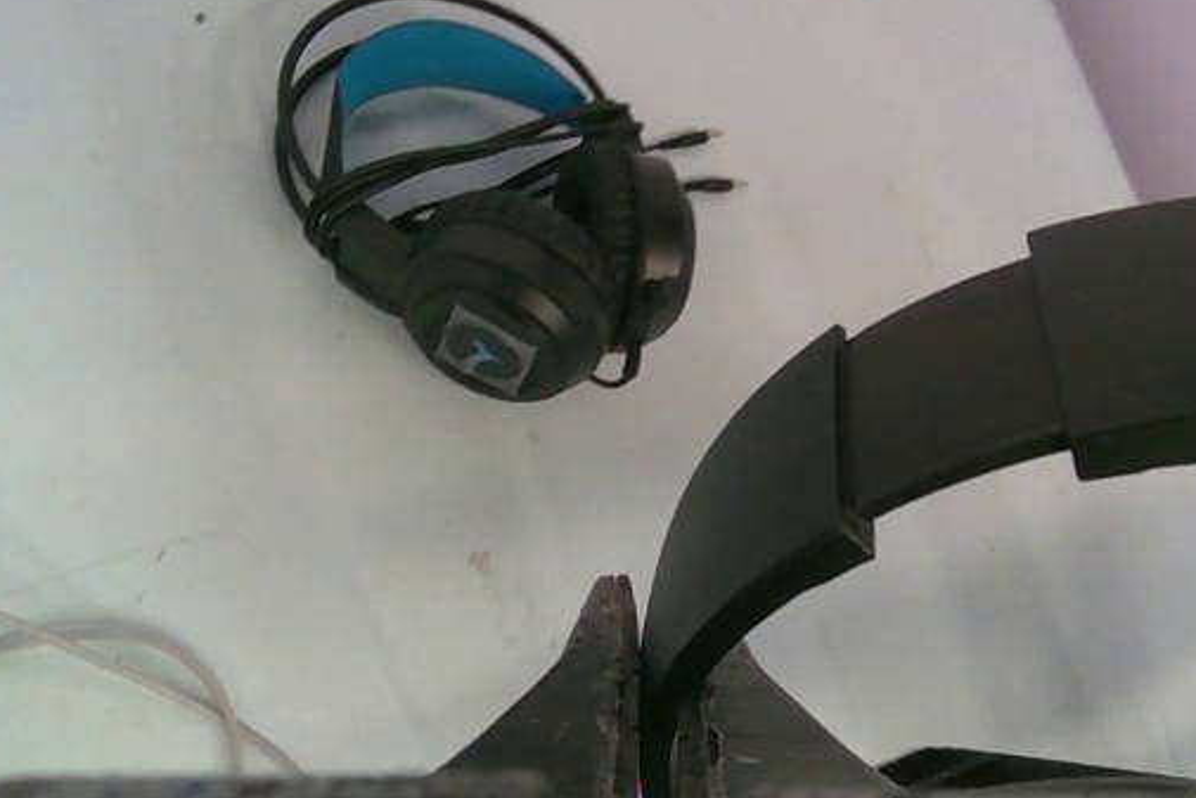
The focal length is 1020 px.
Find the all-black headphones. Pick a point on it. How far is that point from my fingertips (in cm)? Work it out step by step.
Where the fingertips would meet: at (663, 599), depth: about 14.9 cm
All-black headphones: at (529, 273), depth: about 43.0 cm
Ahead = object depth - fingertip depth = 43.0 - 14.9 = 28.1 cm
Right of the fingertips: about -6.1 cm
Down from the fingertips: about -10.4 cm
Distance = sqrt(ahead^2 + right^2 + down^2) = sqrt(28.1^2 + (-6.1)^2 + (-10.4)^2) = 30.6 cm
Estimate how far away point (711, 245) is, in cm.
60.2
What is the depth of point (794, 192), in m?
0.644
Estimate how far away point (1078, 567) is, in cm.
66.6
